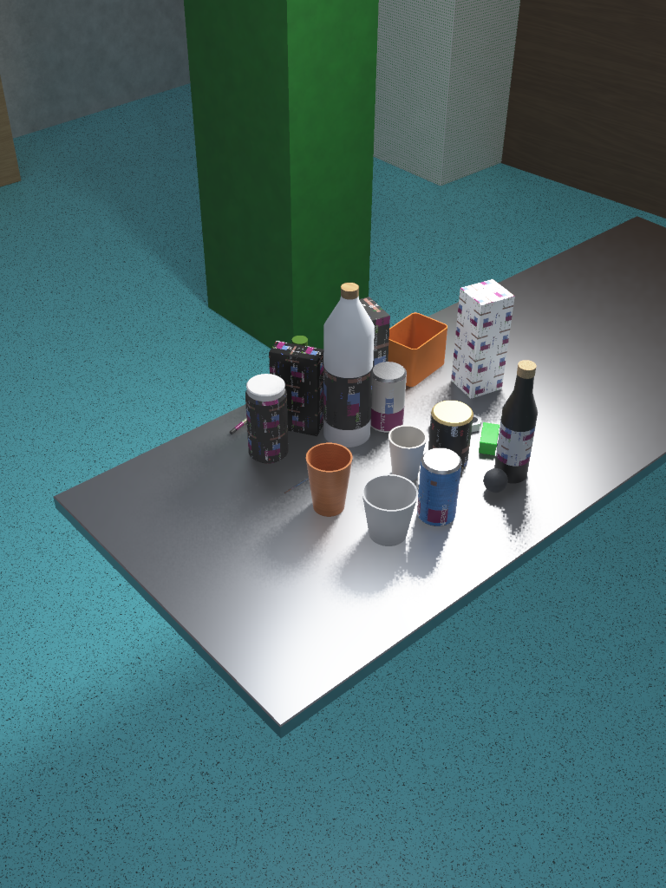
Input: Depth order question: does pixel [351, 847] come after the bottle located at [348, 370] going away from the camera?
(A) Yes (B) No
Output: (A)
Input: Depth order question: does the cup located at [329, 482] come after the box located at [481, 337] going away from the camera?
(A) Yes (B) No
Output: (B)
Input: Depth order question: does pixel [447, 211] come after the jar located at [266, 418] going away from the camera?
(A) Yes (B) No
Output: (A)
Input: Depth order question: does pixel [472, 383] come after pixel [590, 662] going away from the camera?
(A) No (B) Yes
Output: (A)
